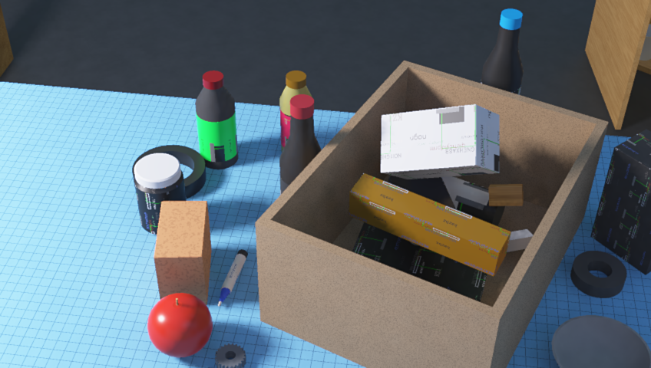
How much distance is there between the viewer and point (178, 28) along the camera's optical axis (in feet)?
9.634

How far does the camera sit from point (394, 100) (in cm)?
132.5

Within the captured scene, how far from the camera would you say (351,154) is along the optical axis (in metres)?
1.243

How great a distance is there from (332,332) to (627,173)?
438 mm

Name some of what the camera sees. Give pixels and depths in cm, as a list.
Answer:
- box [183,249]: 115.6 cm
- bottle [216,123]: 136.1 cm

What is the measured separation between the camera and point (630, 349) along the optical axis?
1136 millimetres

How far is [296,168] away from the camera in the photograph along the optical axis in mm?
1192

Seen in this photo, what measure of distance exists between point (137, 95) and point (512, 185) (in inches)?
26.18

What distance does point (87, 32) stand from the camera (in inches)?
114.67

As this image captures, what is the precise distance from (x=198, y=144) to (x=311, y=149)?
0.332 meters

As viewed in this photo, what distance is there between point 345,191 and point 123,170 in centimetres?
36.4

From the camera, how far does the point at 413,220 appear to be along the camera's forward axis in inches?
44.90

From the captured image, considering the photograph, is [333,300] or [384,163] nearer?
[333,300]

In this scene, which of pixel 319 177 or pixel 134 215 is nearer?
pixel 319 177

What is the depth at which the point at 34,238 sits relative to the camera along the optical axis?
1.297 metres

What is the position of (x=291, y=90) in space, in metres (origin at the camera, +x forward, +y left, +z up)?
(1.371, 0.050, 0.139)

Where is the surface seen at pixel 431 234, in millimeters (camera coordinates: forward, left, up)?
(1140, -130, -62)

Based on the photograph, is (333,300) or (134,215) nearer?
(333,300)
